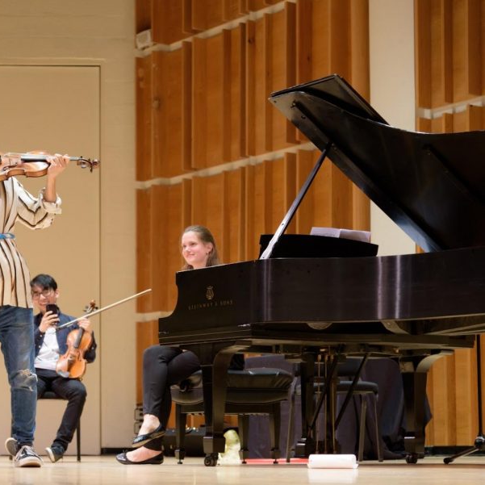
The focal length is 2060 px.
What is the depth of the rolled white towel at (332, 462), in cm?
775.8
